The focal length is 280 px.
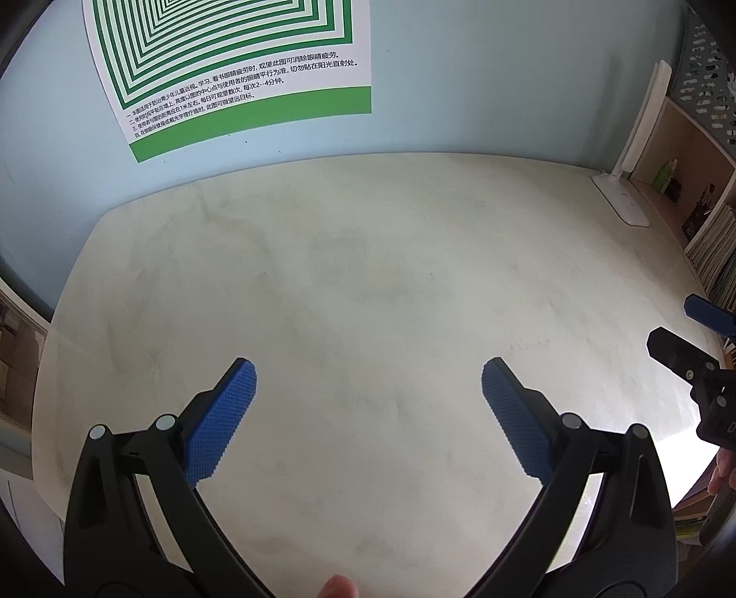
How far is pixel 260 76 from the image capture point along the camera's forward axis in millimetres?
328

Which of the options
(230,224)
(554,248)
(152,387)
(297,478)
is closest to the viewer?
(297,478)

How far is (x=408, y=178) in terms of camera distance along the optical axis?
15.66 inches

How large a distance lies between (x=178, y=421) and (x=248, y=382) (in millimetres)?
39

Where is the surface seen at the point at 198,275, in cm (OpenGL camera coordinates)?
(-21.0, 1.5, -30.3)

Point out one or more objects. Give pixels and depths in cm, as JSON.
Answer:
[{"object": "poster", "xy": [239, 69], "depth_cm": 31.0}, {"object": "tabletop", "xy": [368, 276], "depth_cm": 29.0}]

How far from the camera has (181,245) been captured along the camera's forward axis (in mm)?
340

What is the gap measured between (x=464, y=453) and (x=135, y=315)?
0.395 meters

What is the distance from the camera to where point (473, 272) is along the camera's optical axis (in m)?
0.288

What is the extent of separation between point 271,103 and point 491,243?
0.397 m

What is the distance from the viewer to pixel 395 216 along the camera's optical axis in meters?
0.345

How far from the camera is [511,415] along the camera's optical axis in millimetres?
81

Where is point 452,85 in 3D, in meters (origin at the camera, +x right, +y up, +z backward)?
(0.137, 0.329, -0.361)

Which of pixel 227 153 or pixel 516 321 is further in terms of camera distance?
pixel 227 153

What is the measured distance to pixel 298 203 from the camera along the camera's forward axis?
373 millimetres

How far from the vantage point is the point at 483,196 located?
0.369 m

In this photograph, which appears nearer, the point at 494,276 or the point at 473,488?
the point at 473,488

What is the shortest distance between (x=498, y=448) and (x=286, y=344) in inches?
8.03
